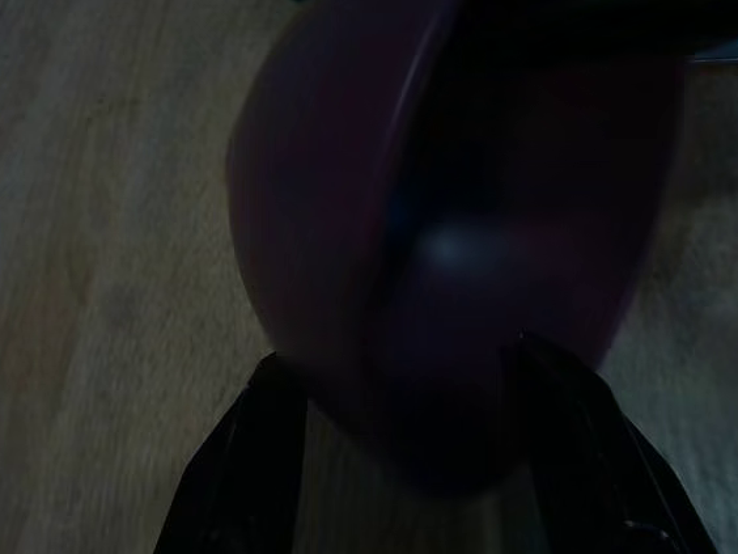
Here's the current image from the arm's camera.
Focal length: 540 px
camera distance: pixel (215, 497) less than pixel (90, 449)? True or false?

True

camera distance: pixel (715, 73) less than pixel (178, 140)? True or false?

True

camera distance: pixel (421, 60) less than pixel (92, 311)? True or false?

True

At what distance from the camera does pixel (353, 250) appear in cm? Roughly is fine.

About 7 centimetres

